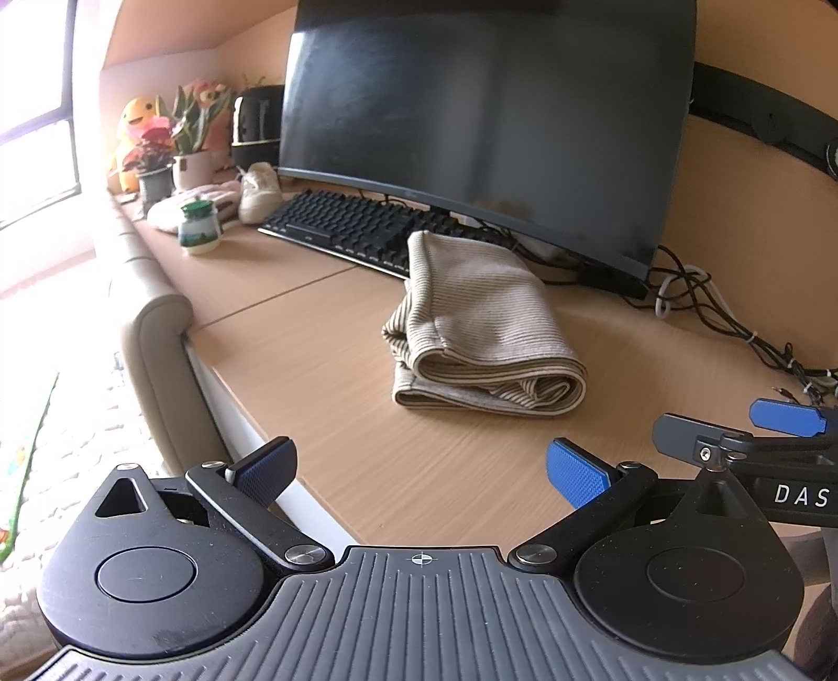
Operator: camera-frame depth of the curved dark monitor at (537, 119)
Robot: 37.4 cm.
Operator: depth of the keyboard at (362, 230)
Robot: 52.9 cm.
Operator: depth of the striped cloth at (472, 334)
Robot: 29.5 cm.
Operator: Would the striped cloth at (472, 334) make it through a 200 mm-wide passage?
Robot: Yep.
